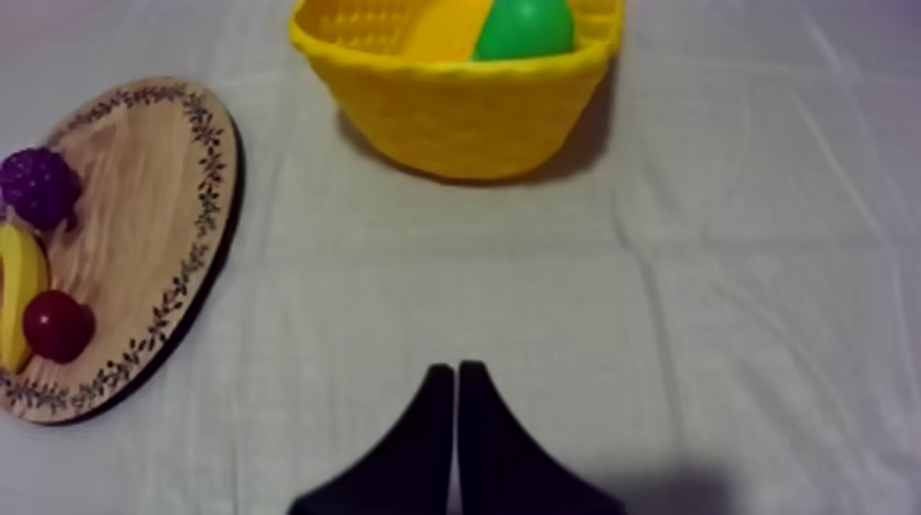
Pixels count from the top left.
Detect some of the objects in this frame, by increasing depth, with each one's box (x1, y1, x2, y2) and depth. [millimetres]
1. red toy fruit: [23, 290, 95, 364], 268 mm
2. yellow plastic basket: [289, 0, 624, 181], 270 mm
3. purple toy grapes: [0, 148, 81, 231], 314 mm
4. round wooden plate: [0, 78, 238, 423], 358 mm

